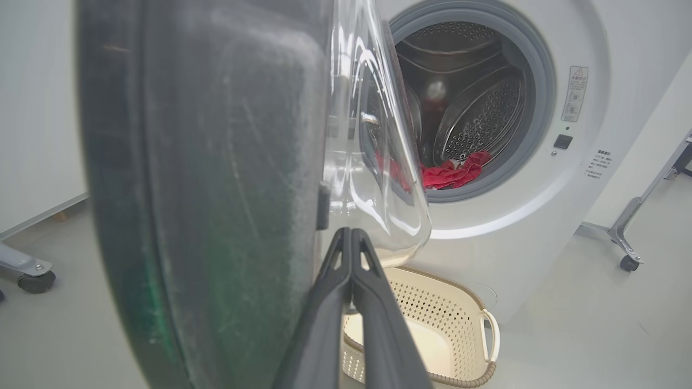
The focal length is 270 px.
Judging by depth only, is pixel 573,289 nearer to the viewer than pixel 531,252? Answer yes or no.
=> No
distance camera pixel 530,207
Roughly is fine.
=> Approx. 475 mm
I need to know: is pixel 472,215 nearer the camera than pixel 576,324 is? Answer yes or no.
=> Yes
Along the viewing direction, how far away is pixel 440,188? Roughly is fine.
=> Approx. 520 mm
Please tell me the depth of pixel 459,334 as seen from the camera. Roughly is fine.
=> Approx. 539 mm
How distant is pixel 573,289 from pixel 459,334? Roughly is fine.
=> Approx. 536 mm
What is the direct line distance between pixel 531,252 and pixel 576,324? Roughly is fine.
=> Approx. 377 mm
